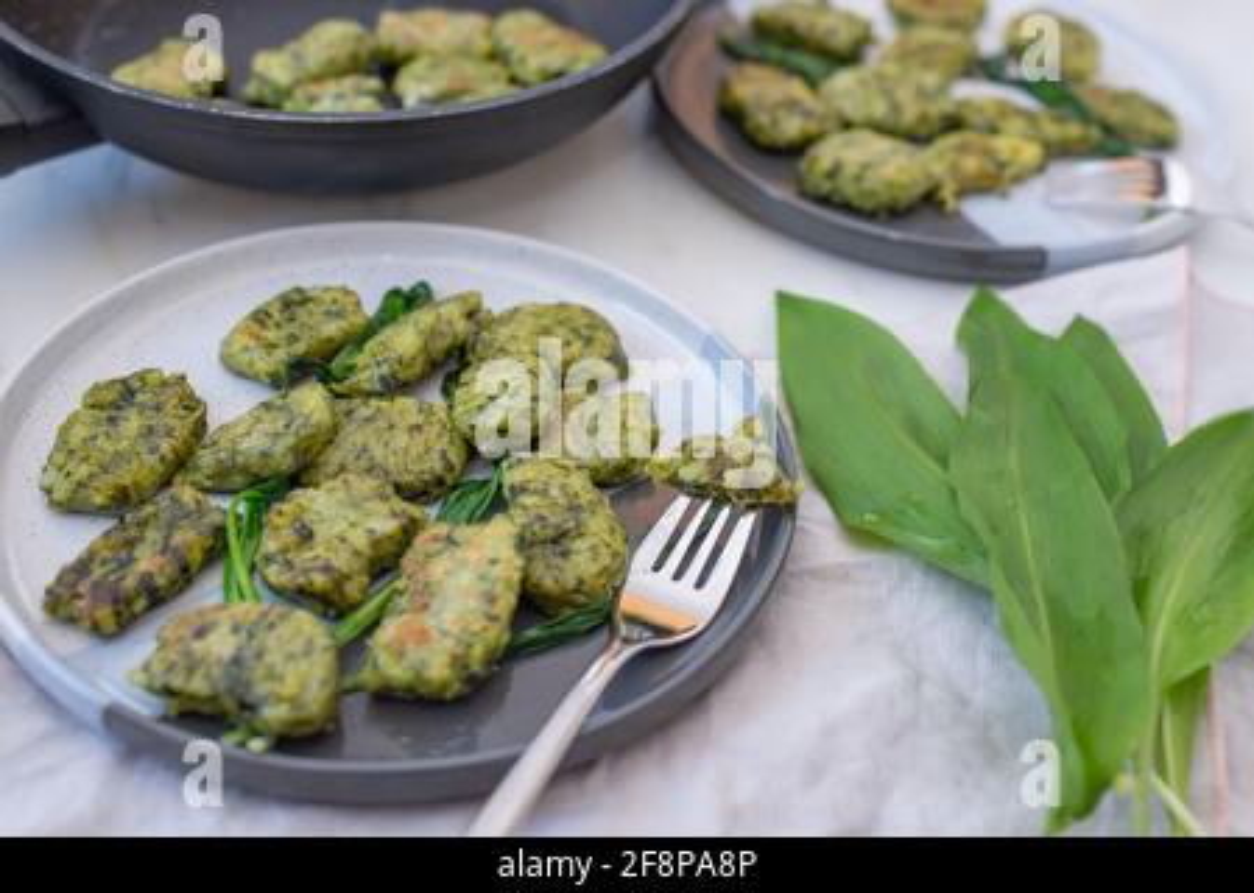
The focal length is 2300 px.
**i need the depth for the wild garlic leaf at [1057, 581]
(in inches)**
29.8 in.

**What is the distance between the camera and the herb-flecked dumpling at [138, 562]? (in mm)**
756 mm.

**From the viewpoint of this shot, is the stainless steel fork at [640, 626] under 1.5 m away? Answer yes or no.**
Yes.

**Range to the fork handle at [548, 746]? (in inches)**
28.0 in.

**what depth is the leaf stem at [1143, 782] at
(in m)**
0.720 m.

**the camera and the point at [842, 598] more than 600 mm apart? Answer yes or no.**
Yes.

